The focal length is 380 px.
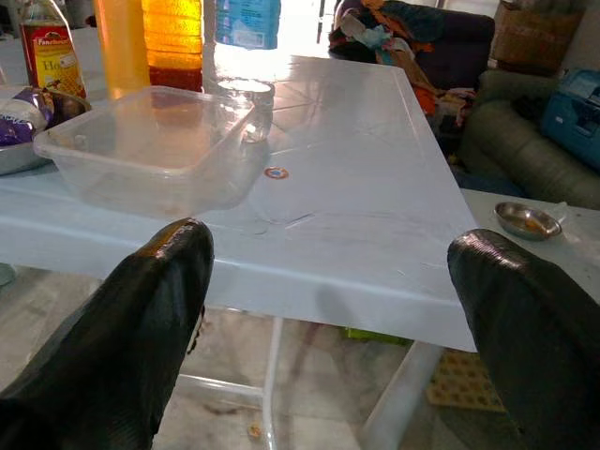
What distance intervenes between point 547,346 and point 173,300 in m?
0.070

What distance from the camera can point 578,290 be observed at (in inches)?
2.73

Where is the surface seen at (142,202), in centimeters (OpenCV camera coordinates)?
(-10.7, -1.3, 25.8)

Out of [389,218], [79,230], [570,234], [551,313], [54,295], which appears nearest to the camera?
[551,313]

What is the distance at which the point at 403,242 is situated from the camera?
0.276 metres

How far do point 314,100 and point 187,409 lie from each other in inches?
29.22

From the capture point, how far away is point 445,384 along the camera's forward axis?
1.039 meters

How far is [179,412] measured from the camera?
86.8 cm

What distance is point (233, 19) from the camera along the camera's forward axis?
1.209 ft

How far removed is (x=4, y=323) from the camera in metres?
0.996

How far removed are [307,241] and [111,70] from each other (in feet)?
1.014

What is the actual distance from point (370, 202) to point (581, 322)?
0.857 ft

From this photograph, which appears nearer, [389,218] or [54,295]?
[389,218]

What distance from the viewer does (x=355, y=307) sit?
236 mm

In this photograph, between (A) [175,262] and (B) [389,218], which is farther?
(B) [389,218]

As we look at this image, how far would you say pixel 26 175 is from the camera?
28.7cm

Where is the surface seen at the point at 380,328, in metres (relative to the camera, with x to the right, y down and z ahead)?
(0.050, 0.067, 0.238)

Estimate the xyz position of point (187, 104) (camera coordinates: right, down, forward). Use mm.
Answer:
(-116, -121, 390)

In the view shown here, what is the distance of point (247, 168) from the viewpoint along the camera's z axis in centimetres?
34.5

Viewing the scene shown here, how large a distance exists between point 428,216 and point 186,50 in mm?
298

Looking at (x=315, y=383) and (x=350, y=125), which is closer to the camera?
(x=350, y=125)

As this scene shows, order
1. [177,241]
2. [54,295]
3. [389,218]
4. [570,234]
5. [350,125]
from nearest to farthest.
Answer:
[177,241] < [389,218] < [350,125] < [570,234] < [54,295]

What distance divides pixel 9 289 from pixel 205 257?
1.305 metres
